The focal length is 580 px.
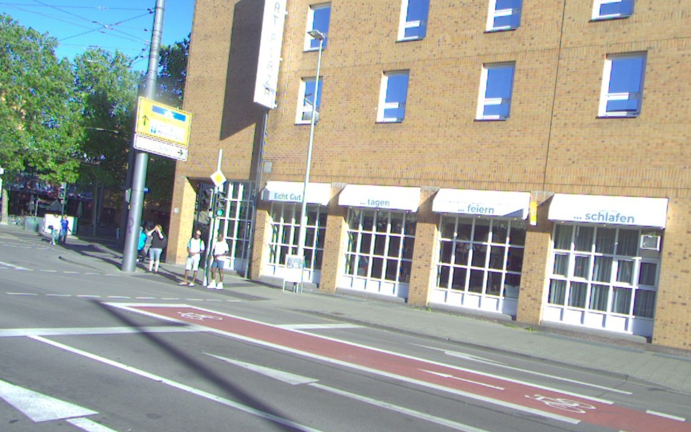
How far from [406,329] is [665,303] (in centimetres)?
705

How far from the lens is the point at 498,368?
10.2 m

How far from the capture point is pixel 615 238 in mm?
15837

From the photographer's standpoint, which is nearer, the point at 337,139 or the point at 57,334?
the point at 57,334

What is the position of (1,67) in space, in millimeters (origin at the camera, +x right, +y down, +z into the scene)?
(-35298, -14579, 65550)

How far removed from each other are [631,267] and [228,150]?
16.9m

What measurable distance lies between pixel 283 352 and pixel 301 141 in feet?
48.4

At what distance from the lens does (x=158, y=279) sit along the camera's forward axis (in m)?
20.9

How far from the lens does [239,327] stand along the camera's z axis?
11492mm

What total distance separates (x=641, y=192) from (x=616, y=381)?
6730 mm

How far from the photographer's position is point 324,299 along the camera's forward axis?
19.1 metres

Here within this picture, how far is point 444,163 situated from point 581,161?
447 centimetres

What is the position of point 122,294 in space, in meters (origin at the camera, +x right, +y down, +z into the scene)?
(-5.49, 1.90, 14.92)

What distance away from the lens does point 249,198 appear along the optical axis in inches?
975

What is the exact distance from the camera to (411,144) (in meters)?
20.0

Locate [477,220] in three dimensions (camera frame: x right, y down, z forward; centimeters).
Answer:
(435, 16, 1875)

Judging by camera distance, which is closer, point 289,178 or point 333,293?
point 333,293

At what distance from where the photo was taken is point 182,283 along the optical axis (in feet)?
66.0

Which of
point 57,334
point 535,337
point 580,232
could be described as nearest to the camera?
point 57,334

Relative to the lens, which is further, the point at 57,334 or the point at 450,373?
the point at 450,373

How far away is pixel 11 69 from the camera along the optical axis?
59351 millimetres

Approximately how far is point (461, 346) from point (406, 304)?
645 centimetres

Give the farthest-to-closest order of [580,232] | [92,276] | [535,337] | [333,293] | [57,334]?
1. [333,293]
2. [92,276]
3. [580,232]
4. [535,337]
5. [57,334]
